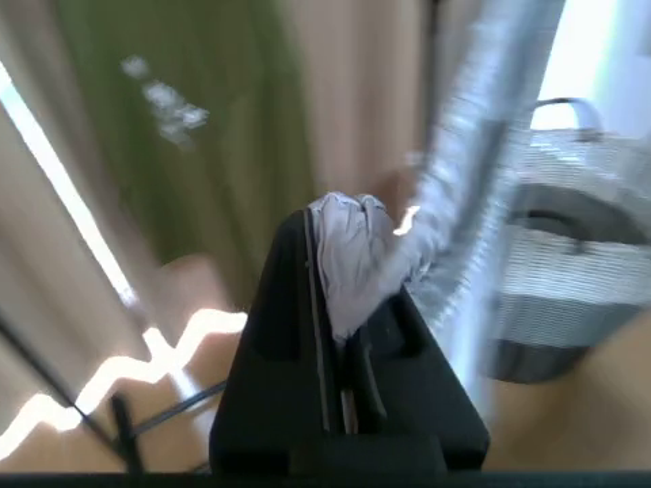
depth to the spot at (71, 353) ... 1.005 metres
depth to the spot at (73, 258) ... 0.843 metres
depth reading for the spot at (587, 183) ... 1.010 metres
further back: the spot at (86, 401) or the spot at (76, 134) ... the spot at (86, 401)
